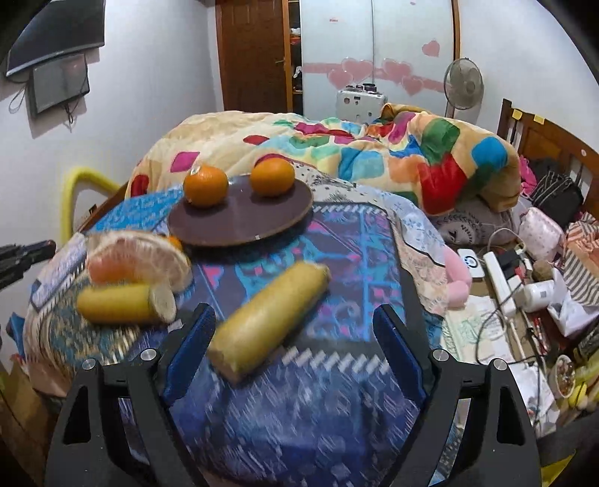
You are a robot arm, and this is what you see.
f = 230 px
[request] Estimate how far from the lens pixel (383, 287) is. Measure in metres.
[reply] 0.196 metres
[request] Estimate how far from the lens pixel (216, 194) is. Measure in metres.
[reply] 0.293 metres
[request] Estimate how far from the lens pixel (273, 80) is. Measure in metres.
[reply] 2.069 metres
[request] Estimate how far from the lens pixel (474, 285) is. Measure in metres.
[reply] 0.411 metres
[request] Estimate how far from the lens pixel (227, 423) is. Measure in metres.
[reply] 0.110 metres
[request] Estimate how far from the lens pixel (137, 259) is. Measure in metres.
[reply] 0.176 metres
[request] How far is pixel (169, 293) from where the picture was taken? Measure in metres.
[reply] 0.182 metres
